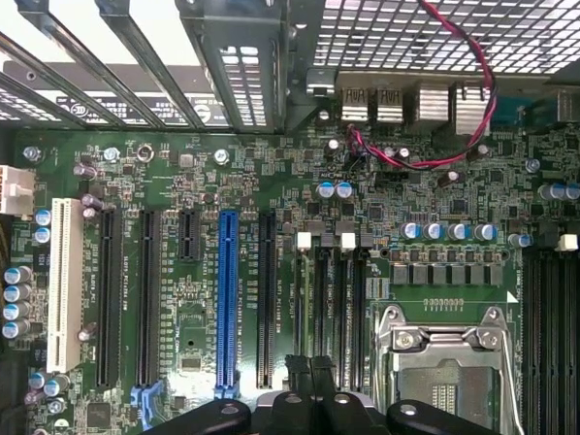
Operator: I want to know how far the metal processor socket at (447, 361) is from the camera. Round it. Reply in plain English.
Robot: Approximately 21 centimetres.
Operator: Of the spot at pixel (148, 4) and the motherboard at (418, 201), which one is farther from the camera? Reply in plain English.
Robot: The motherboard at (418, 201).
Operator: For this image, determine the depth of the spot at pixel (249, 167). Round it. Reply in plain English.
Robot: Roughly 21 centimetres.
